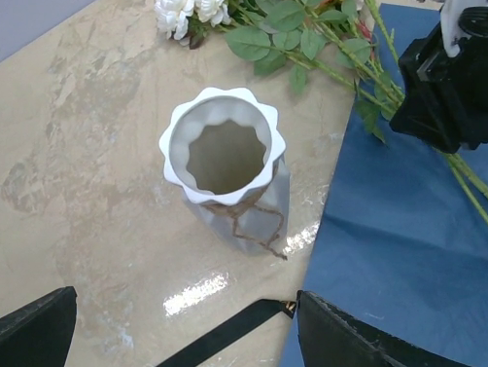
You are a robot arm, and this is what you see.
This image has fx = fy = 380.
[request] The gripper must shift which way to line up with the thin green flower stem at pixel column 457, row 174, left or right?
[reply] right
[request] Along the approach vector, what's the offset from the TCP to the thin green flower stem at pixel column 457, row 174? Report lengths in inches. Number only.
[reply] 8.9
